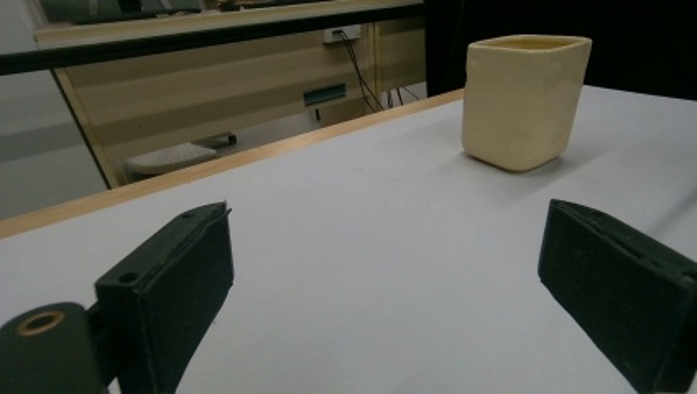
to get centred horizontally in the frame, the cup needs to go left.
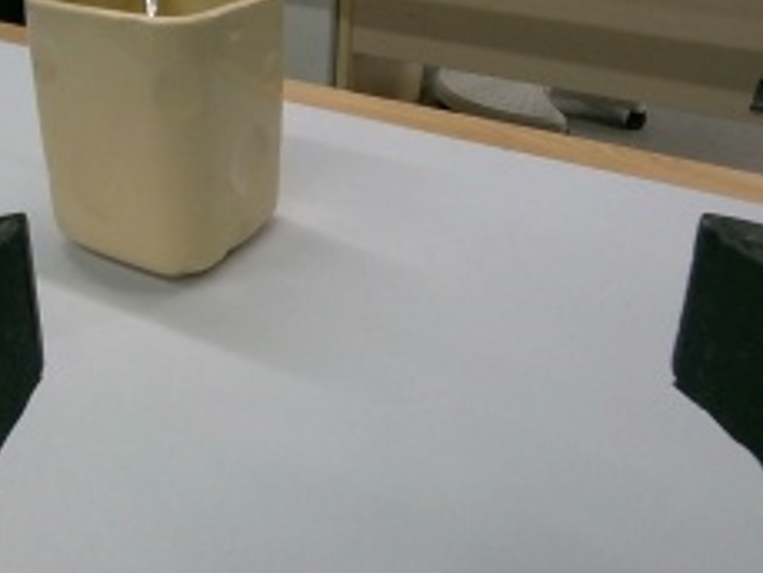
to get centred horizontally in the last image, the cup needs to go right.
